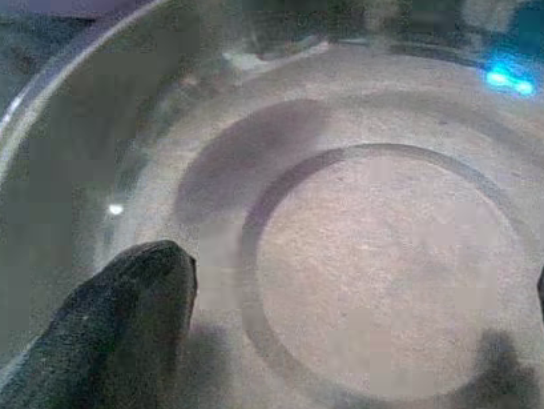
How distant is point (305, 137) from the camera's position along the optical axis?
0.15 metres

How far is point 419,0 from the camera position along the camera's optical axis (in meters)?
0.14

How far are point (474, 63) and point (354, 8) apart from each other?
0.127ft

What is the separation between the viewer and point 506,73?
149mm

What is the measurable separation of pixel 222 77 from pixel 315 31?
1.17 inches

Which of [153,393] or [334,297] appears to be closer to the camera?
[153,393]

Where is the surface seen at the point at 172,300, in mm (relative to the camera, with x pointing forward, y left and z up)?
(91, 17, -16)

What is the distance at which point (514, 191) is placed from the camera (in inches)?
5.39

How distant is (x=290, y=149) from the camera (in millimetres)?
147

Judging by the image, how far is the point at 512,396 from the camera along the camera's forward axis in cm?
11.1

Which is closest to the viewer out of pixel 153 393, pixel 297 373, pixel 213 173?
pixel 153 393

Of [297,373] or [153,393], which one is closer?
[153,393]

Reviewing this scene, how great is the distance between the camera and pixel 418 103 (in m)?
0.15

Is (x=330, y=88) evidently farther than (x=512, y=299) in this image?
Yes

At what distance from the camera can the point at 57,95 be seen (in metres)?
0.12

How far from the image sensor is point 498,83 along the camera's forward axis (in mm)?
150

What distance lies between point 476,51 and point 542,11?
2.1 cm

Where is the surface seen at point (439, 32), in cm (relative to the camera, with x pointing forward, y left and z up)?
(15.3, -4.8, 4.9)

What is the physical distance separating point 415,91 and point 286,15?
0.04m

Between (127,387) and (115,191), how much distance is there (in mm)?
74

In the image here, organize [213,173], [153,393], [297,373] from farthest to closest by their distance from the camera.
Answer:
[213,173], [297,373], [153,393]

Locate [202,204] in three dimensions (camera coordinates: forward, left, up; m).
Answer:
(0.140, 0.018, 0.000)

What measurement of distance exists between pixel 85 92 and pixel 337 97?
0.213 feet
